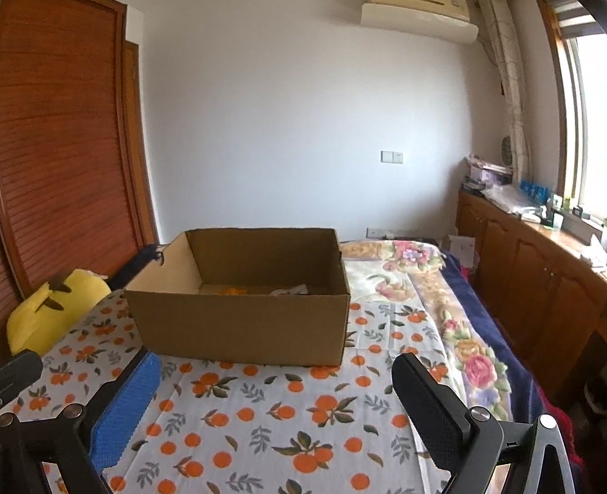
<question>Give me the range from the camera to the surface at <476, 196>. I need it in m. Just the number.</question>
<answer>1.73</answer>
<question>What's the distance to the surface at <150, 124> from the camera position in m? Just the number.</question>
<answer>1.89</answer>
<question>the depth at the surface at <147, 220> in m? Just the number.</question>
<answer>2.07</answer>
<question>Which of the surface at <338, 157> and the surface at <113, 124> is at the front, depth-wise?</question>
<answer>surface at <113, 124></answer>
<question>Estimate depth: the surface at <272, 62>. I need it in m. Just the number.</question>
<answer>1.71</answer>
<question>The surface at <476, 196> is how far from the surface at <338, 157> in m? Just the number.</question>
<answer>1.05</answer>
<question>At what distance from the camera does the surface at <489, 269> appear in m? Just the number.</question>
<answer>1.56</answer>
